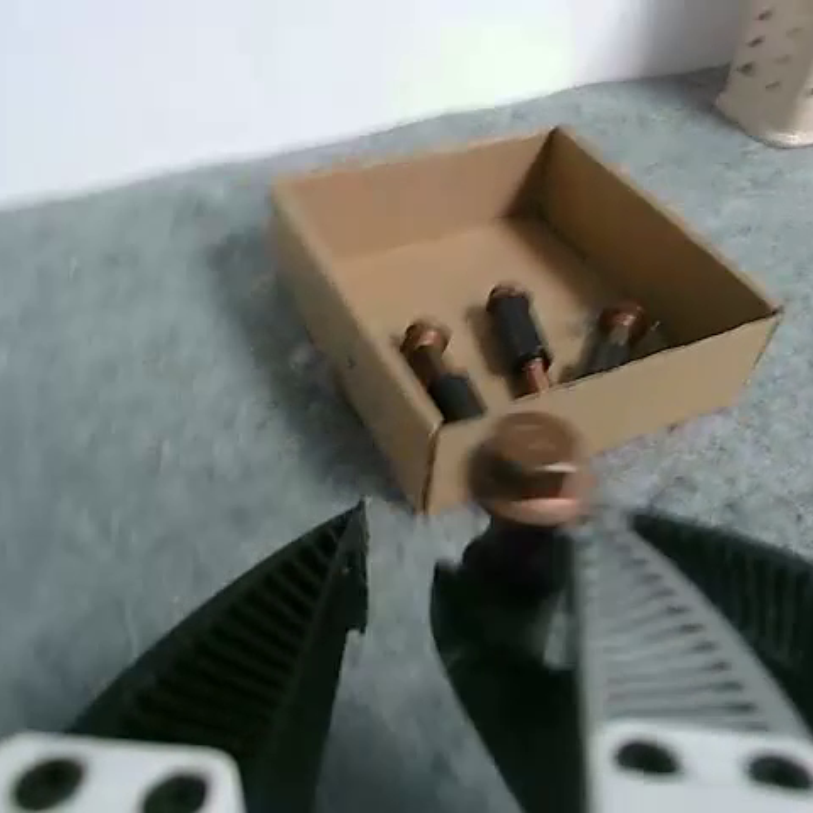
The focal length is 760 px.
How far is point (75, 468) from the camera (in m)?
0.277
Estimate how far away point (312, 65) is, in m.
0.422
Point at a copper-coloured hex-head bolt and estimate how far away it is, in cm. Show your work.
Pixel: (532, 478)
Edge pixels: (473, 469), (585, 469)
Size in the image = 585 - 473 = 112 px
Actual size ≈ 1.8 cm
Distance from the camera = focal length · actual size / size in the image = 760 · 1.8 / 112 = 12.2 cm
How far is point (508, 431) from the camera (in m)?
0.130
